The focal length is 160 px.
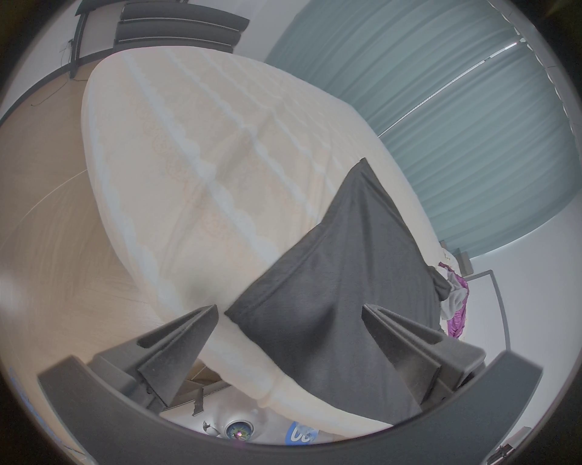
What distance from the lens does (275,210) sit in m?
0.146

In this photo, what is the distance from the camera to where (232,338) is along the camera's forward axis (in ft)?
0.297

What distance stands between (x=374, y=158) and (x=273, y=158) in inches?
20.42

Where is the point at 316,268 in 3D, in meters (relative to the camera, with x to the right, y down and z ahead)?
(0.024, 0.033, 0.141)

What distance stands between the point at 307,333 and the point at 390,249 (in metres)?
0.230

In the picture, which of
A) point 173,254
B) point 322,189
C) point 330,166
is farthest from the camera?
point 330,166

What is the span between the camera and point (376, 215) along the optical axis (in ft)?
0.896

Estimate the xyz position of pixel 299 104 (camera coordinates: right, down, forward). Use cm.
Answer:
(2.2, -30.5, 31.1)

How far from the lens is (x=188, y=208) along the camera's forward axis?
0.101m

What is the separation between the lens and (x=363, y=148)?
0.477 m

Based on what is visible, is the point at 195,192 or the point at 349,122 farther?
the point at 349,122

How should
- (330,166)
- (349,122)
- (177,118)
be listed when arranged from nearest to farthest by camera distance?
(177,118) → (330,166) → (349,122)

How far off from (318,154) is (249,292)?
9.06 inches

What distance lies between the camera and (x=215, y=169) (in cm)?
12.2

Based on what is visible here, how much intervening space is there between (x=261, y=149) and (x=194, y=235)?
122mm

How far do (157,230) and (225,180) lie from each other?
0.067 meters

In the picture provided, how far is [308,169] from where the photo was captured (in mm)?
205

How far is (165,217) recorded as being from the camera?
90 millimetres

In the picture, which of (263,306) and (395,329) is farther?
(263,306)

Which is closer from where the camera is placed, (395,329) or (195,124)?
(395,329)

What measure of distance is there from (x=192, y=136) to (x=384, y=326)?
203 mm

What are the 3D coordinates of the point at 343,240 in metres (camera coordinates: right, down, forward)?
(0.063, 0.009, 0.181)

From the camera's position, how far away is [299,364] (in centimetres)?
10.0
